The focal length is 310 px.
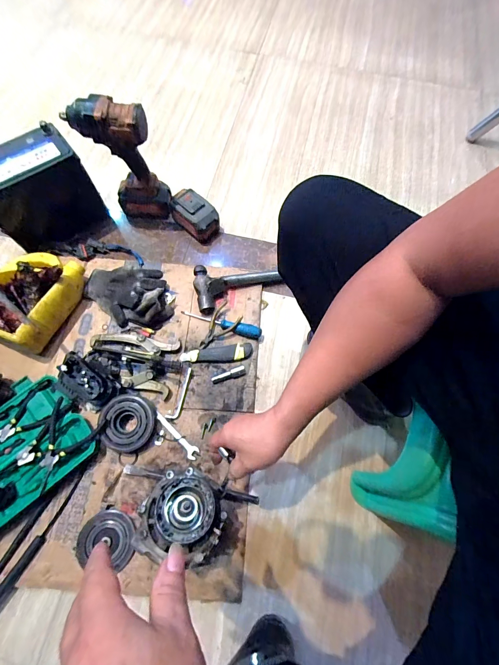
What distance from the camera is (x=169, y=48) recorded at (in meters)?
1.080

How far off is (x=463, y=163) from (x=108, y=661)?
4.355 feet

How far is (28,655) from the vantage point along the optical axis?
54.9 cm

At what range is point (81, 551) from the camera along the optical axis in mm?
583

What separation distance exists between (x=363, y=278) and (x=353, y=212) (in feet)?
0.414

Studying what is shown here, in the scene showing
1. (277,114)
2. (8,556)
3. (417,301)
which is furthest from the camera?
(277,114)

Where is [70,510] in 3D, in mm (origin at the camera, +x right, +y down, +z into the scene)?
(-355, 352, 614)

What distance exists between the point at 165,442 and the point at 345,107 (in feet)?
3.964

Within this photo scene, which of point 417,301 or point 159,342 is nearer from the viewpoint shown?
point 417,301

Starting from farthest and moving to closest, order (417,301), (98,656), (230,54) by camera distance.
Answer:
(230,54) > (417,301) > (98,656)

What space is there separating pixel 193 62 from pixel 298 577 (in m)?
1.547

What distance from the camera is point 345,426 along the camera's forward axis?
2.198 ft

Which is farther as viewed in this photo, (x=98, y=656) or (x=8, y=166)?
(x=8, y=166)

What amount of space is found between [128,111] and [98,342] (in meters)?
0.484

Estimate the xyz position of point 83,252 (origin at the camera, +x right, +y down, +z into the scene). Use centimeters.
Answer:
(-42.4, -20.6, 79.5)

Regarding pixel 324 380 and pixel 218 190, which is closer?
pixel 324 380

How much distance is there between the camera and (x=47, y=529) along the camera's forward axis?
1.966 ft

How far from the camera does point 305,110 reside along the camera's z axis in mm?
1145

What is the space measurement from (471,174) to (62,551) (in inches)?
57.20

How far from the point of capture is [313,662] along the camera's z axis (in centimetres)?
53.1

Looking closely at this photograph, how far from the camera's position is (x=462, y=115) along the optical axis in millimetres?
1128

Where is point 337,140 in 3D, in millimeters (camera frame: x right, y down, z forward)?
(292, -637, 1028)

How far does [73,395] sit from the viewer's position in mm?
629
